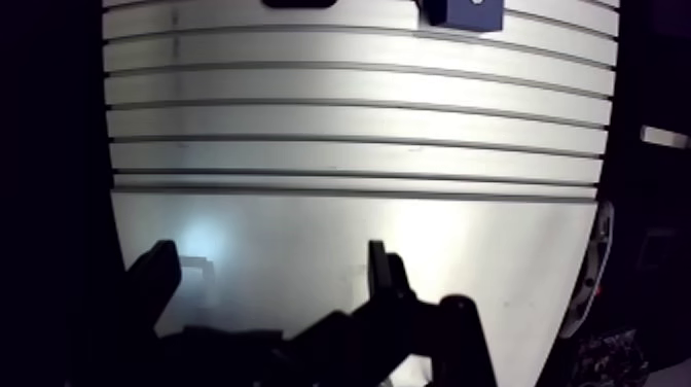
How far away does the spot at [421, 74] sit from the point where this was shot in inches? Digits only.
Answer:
19.9
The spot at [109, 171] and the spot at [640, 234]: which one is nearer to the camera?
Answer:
spot at [109, 171]
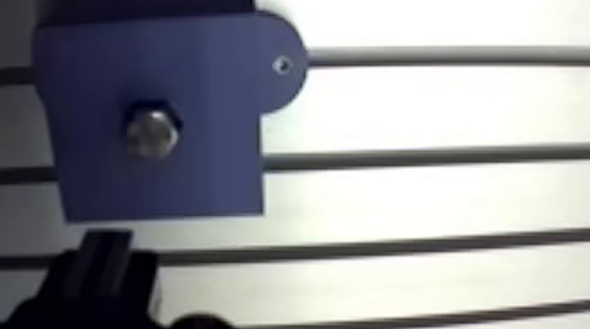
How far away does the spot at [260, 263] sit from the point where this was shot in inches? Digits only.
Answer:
13.5
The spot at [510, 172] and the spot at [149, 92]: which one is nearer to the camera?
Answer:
spot at [149, 92]
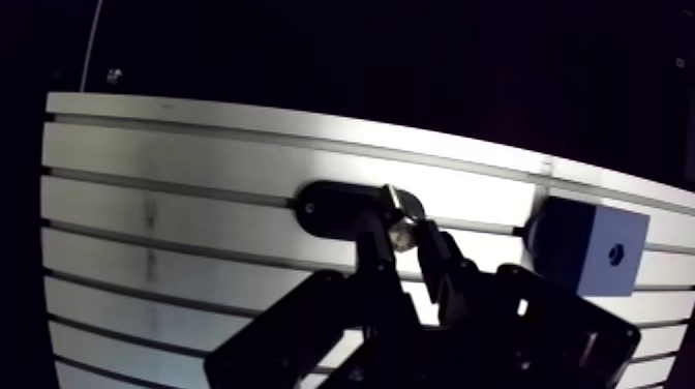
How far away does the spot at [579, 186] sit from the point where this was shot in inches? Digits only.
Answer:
13.2
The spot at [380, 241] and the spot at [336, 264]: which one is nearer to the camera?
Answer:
spot at [380, 241]
